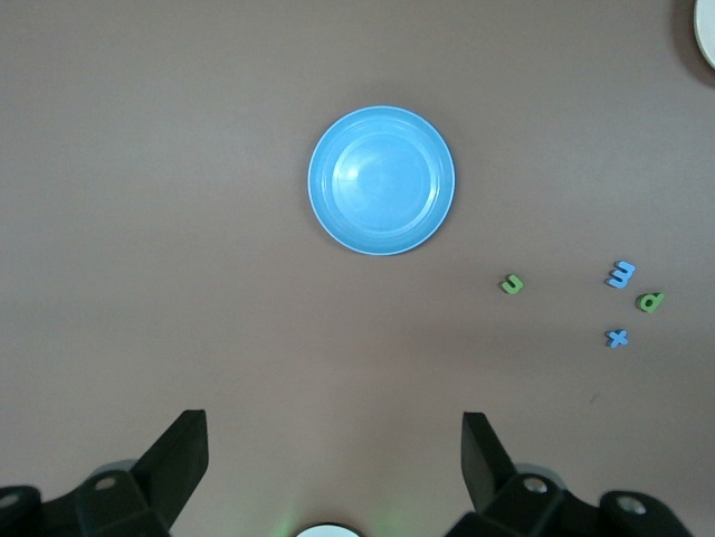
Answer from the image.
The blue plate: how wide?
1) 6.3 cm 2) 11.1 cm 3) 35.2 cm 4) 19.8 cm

4) 19.8 cm

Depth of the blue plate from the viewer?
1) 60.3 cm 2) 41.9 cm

1) 60.3 cm

